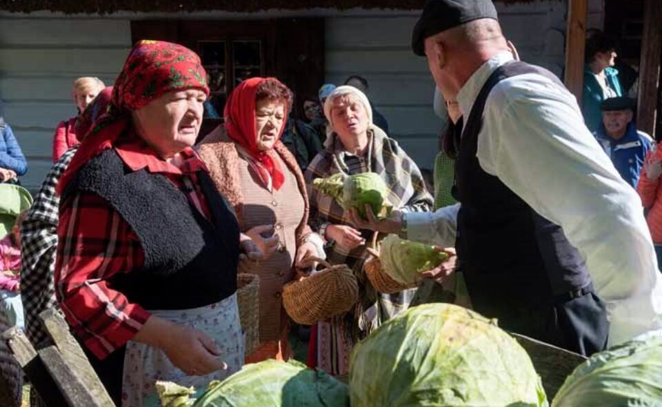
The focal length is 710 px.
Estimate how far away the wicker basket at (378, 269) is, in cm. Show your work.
Opposite edges: (366, 248), (408, 289)
Real size ≈ 29.3 cm
Size in the image = √((408 − 366)² + (289 − 248)²) = 59 px
Depth = focal length × real size / size in the image = 710 × 29.3 / 59 = 352.6 cm
